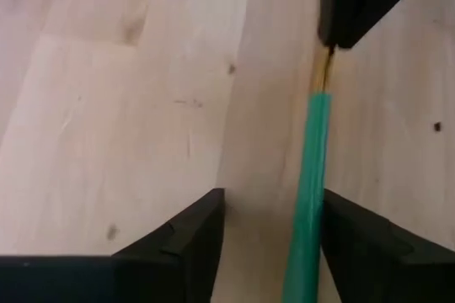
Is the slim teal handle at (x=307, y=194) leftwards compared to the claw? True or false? false
